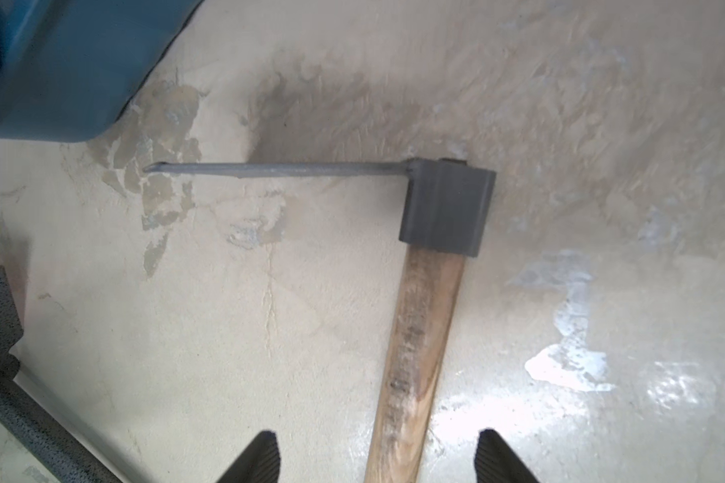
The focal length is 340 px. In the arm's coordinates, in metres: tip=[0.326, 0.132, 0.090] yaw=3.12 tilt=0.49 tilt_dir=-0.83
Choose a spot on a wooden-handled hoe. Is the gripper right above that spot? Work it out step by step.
Wooden-handled hoe: pixel (414, 361)
Spot straight below the gripper: (421, 375)
Offset right in the picture ≈ -0.003 m
Offset up in the picture ≈ 0.006 m
Picture right, in the arm's axes = (cos(yaw), sin(yaw)) = (cos(3.12), sin(3.12)) = (-1.000, 0.022)
Picture up, in the arm's axes = (-sin(yaw), cos(yaw)) = (-0.022, -1.000)
Move = offset right · picture right + offset up · picture up = -0.003 · (-1.000, 0.022) + 0.006 · (-0.022, -1.000) = (0.003, -0.006) m
New position = tip + move = (0.326, 0.132) + (0.003, -0.006) = (0.329, 0.126) m
Length of the move = √(0.003² + (-0.006)²) = 0.007 m
Lined up (within 0.02 m)? 0.007 < 0.02, so yes
